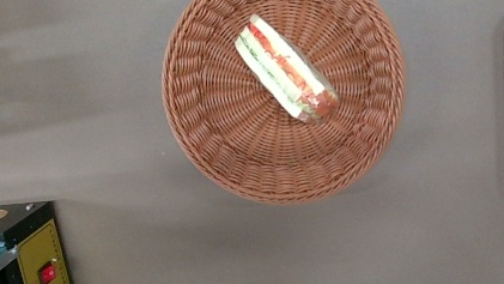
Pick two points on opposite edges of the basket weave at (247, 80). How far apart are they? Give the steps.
Real span ≈ 28.8 cm
Edge pixels: (163, 80), (402, 80)
Apparent span = 402 − 163 = 239 px
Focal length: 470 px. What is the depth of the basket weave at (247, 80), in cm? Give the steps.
Depth = focal length × real span ÷ apparent span = 470 × 28.8 ÷ 239 = 56.6 cm
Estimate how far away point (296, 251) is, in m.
0.674
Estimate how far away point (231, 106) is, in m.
0.611
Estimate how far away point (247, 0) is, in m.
0.569
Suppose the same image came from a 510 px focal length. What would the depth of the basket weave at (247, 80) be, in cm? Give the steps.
Depth = focal length × real span ÷ apparent span = 510 × 28.8 ÷ 239 = 61.5 cm
